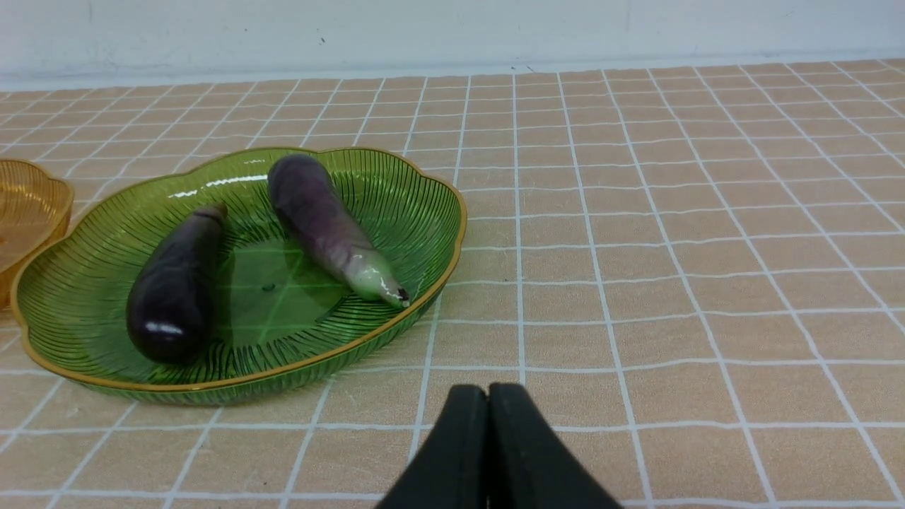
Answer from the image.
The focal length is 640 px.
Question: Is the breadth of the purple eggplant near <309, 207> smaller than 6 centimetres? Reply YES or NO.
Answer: YES.

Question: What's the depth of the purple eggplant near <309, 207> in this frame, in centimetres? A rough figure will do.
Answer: Roughly 39 centimetres.

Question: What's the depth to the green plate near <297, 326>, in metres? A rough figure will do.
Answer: It's about 0.37 metres away.

